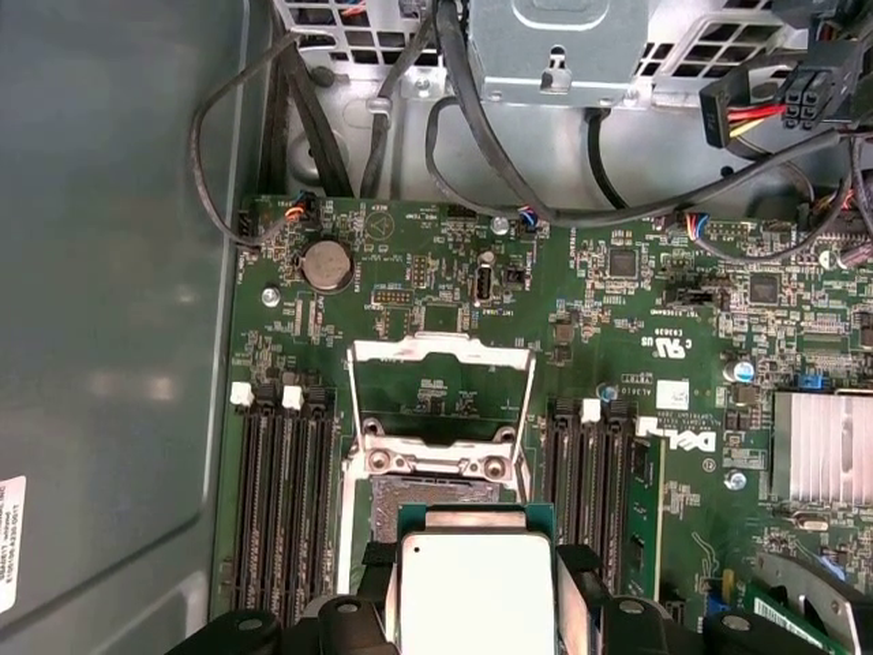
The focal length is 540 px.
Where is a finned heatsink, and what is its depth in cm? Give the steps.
Pixel: (821, 448)
Endpoints: (821, 504), (824, 394)
Size in the image = √((824 − 821)² + (504 − 394)²) = 110 px
Actual size ≈ 4.2 cm
Distance from the camera = focal length × actual size / size in the image = 540 × 4.2 / 110 = 20.6 cm
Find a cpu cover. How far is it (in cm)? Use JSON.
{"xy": [437, 352], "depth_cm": 22.8}
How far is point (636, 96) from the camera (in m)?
0.240
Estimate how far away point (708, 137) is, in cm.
19.8
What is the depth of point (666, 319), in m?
0.222
